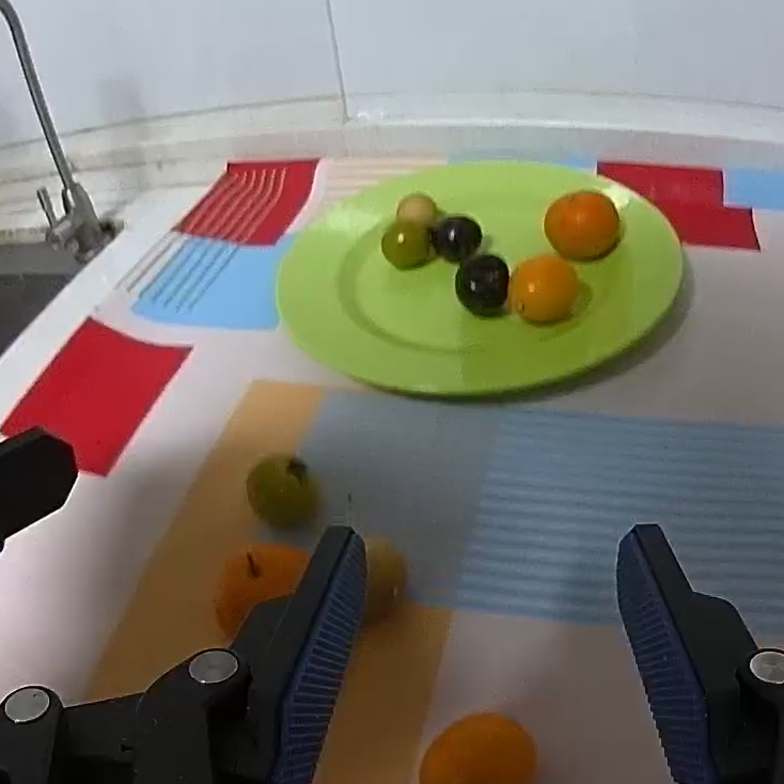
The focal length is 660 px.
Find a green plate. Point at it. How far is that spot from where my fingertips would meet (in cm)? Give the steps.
Where the fingertips would meet: at (497, 545), depth ≈ 12.9 cm
Green plate: at (376, 335), depth ≈ 31.9 cm
Ahead = object depth - fingertip depth = 31.9 - 12.9 = 19.0 cm
Right of the fingertips ≈ -5.8 cm
Down from the fingertips ≈ -5.0 cm
Total distance = sqrt(ahead^2 + right^2 + down^2) = sqrt(19.0^2 + (-5.8)^2 + (-5.0)^2) = 20.5 cm
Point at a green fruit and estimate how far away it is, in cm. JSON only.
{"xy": [282, 490], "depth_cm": 23.4}
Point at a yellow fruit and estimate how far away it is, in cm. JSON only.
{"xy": [383, 570], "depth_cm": 20.5}
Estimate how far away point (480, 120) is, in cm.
44.1
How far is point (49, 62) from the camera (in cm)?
45.8
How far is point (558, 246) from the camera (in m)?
0.356
